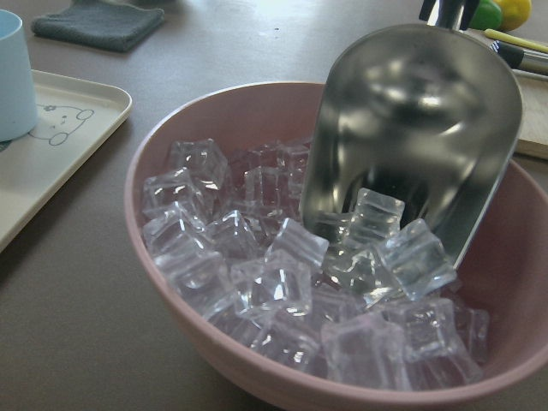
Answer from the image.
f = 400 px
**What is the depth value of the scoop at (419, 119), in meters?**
About 0.203 meters.

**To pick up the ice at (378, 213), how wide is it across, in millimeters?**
About 23 millimeters.

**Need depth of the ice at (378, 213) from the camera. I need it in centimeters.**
About 19.6 centimeters.

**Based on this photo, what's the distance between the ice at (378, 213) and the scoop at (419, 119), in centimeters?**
About 5.4 centimeters.

